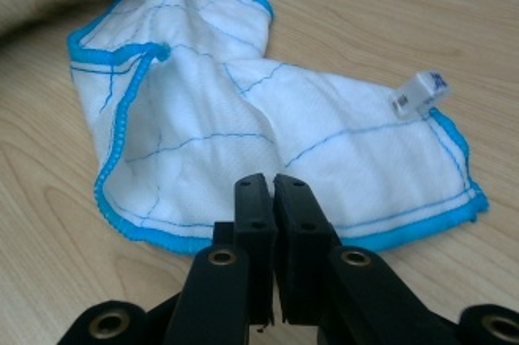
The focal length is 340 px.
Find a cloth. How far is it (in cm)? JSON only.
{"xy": [209, 114], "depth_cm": 17.1}
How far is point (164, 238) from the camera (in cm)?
13.4
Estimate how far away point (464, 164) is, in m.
0.156
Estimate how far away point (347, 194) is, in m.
0.150
